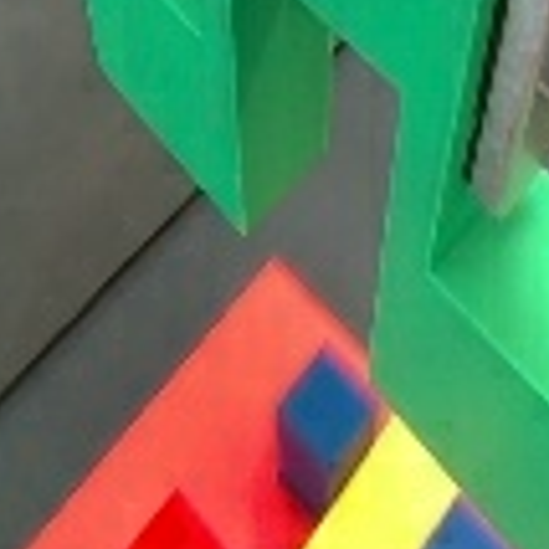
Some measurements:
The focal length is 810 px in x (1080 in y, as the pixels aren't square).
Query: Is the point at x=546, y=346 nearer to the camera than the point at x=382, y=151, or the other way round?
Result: The point at x=546, y=346
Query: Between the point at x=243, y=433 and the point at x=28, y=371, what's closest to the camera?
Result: The point at x=243, y=433
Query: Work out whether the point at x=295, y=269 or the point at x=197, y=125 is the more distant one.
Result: The point at x=295, y=269
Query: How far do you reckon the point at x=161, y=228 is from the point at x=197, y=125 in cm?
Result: Approximately 30.0 centimeters
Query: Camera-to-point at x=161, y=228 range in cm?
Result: Approximately 49.8 centimeters
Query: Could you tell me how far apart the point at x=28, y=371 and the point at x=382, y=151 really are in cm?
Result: Approximately 23.7 centimeters
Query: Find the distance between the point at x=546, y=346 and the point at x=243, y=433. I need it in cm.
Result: Approximately 25.0 centimeters
